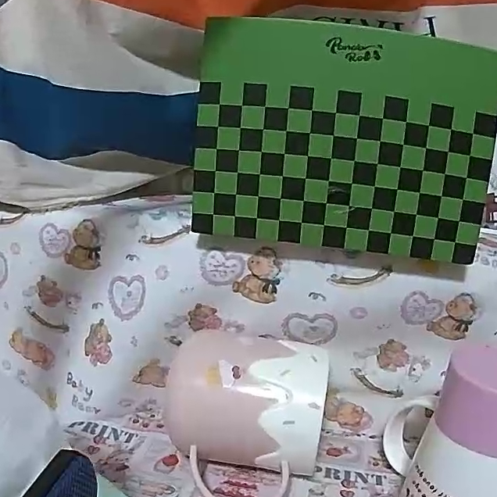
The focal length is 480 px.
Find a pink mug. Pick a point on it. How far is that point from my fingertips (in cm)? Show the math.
Where the fingertips would meet: pixel (292, 441), depth: about 13.1 cm
Pink mug: pixel (247, 399), depth: about 26.0 cm
Forward = object depth - fingertip depth = 26.0 - 13.1 = 12.9 cm
Right of the fingertips: about -2.5 cm
Down from the fingertips: about 1.1 cm
Total distance = sqrt(forward^2 + right^2 + down^2) = sqrt(12.9^2 + (-2.5)^2 + 1.1^2) = 13.2 cm
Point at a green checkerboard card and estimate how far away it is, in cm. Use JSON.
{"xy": [334, 134], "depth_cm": 25.1}
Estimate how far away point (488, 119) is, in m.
0.24
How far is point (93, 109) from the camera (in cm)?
30.4
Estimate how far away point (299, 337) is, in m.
0.32
